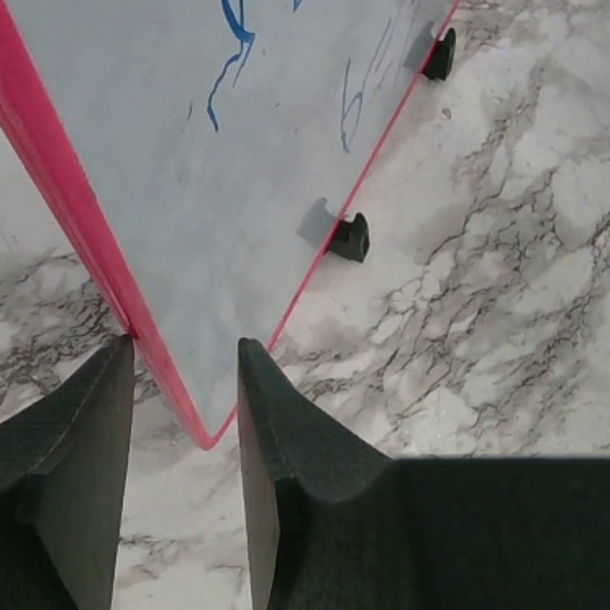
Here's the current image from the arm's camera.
How much further along its pointing direction must the tool tip go to reach the level of the board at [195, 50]? In inches, please. Just the number.

0.9

